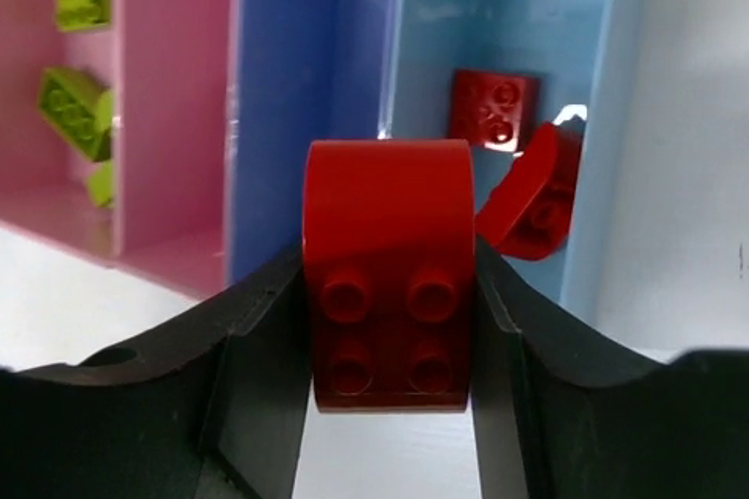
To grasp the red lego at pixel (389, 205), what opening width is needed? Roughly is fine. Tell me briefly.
Looks like 0.03 metres.
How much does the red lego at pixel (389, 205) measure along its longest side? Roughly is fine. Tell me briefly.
Roughly 0.05 metres.
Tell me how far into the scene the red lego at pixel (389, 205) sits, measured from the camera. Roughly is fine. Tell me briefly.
I'd say 0.11 metres.
